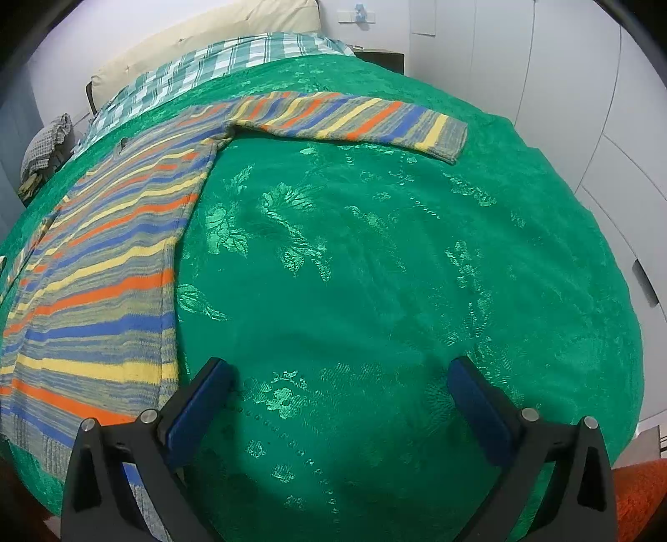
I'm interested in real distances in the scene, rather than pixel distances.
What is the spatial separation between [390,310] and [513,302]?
0.072m

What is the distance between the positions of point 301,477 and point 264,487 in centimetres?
1.7

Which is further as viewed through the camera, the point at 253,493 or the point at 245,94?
the point at 245,94

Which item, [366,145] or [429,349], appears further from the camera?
[366,145]

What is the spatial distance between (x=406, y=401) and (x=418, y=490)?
0.136 feet

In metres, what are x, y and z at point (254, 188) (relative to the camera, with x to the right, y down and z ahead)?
(-0.061, -0.073, 0.181)

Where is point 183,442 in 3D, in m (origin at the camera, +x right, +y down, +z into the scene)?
(-0.050, 0.053, 0.062)

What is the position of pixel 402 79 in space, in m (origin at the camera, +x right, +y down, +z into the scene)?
(0.132, -0.403, 0.373)

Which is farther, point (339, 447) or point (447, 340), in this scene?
point (447, 340)

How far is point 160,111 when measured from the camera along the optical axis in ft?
1.579

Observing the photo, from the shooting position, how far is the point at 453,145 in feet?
0.629

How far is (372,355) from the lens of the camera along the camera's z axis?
0.110 m

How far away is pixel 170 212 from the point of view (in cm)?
17.0

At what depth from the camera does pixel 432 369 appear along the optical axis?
10.4 centimetres

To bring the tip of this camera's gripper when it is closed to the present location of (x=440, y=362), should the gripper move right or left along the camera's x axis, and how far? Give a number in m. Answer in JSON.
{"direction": "right", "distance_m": 0.047}

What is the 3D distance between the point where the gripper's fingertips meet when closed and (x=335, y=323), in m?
0.021

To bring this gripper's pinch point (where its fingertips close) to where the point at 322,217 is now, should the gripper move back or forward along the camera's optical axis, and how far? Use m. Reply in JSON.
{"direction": "forward", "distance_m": 0.027}

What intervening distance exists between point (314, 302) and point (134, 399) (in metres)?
0.107

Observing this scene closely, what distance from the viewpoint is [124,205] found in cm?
18.8

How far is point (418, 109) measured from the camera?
0.770ft

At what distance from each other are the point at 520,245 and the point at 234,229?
190 millimetres

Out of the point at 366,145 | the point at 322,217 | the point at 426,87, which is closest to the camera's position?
the point at 322,217

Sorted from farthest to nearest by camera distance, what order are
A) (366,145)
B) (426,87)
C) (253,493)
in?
(426,87), (366,145), (253,493)

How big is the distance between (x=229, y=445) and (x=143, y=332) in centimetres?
7.4

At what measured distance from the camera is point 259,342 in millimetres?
116

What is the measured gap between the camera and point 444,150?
0.608ft

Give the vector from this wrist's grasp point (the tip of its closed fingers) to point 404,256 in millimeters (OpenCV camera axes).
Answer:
(37, -52, 8)
